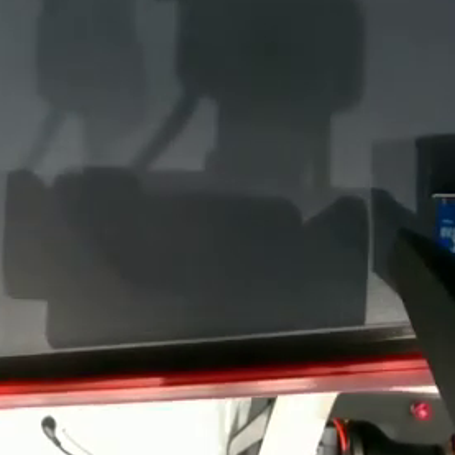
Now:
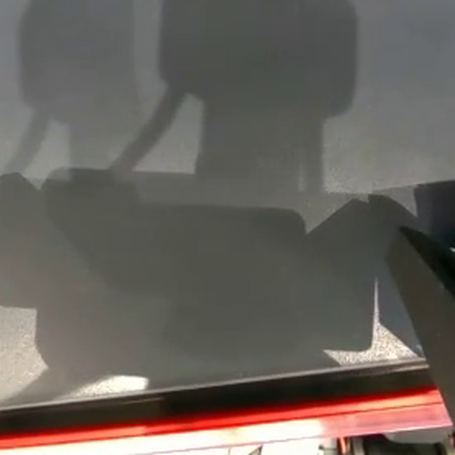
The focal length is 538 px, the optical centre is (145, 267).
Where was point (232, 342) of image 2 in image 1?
[296, 293]
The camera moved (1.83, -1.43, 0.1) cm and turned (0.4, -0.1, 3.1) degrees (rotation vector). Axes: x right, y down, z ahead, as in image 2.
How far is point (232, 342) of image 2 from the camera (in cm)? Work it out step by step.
Same point in image 1: (296, 293)
Lens distortion: small
Corrected for the turn = (296, 293) rotated by (-0.4, 0.1, -3.1) degrees = (298, 289)
Shift in x = 298 − 232 = 66 px
Pixels from centre = 298 − 145 = 153 px
Depth = (focal length × move right − pixels from centre × move ahead) ÷ shift = (538 × 1.83 − 153 × 0.1) ÷ 66 = (984.54 − 15.3) ÷ 66 = 969.24 ÷ 66 = 14.7 cm
